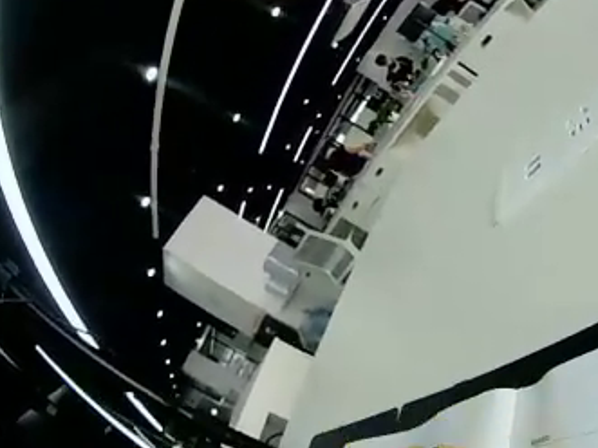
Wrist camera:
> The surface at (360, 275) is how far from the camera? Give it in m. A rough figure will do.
0.58 meters
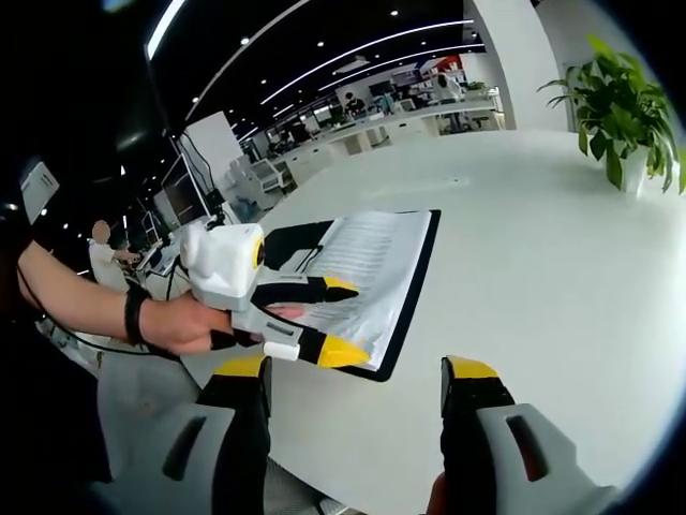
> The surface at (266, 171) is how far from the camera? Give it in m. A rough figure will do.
3.04 meters
